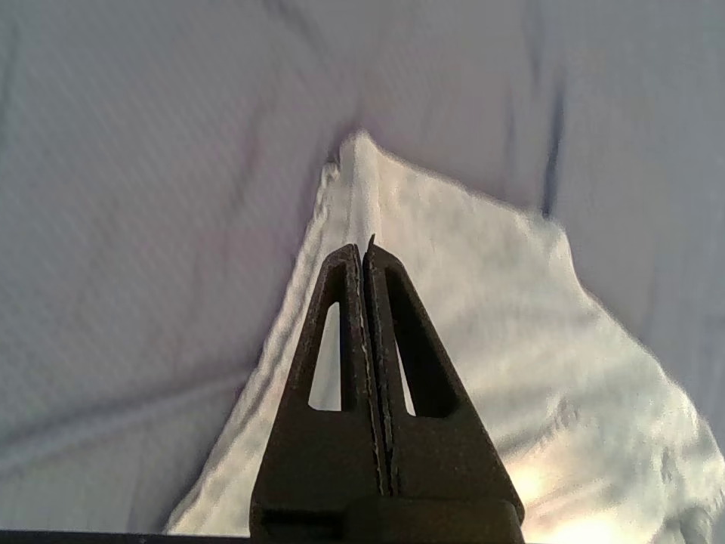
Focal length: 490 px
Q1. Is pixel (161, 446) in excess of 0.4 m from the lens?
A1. No

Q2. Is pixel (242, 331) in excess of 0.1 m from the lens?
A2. Yes

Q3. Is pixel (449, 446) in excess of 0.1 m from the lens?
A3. No

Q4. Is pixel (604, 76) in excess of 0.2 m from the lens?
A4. Yes

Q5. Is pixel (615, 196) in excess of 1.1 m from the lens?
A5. No

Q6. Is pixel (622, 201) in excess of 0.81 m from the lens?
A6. No

